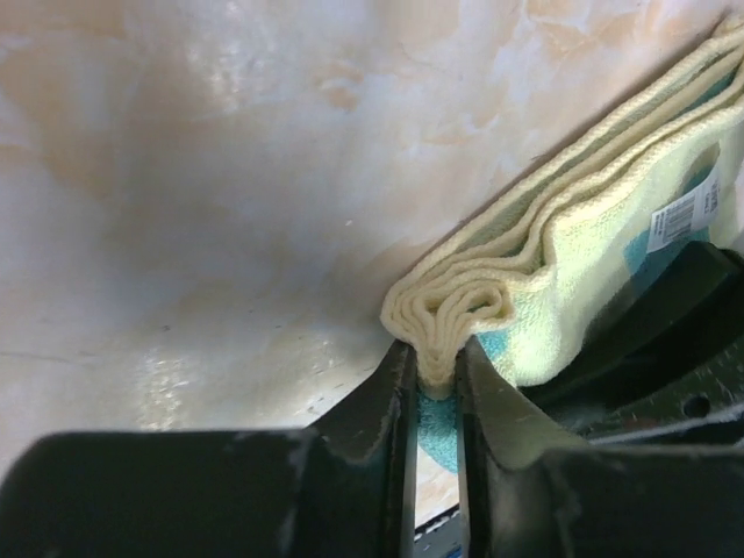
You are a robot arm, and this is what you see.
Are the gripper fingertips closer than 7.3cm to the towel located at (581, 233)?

Yes

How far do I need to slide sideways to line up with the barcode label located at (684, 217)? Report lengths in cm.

Right by 10cm

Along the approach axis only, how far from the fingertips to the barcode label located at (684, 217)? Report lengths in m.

0.06m

